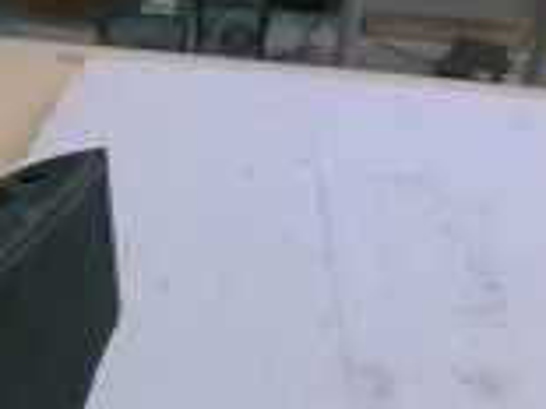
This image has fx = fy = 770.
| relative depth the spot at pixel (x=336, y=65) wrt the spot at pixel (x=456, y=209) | 64.9 inches |
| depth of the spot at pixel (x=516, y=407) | 9.2 inches |
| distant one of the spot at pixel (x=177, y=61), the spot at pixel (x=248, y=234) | the spot at pixel (x=177, y=61) |
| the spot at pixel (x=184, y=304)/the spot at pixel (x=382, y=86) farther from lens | the spot at pixel (x=382, y=86) |
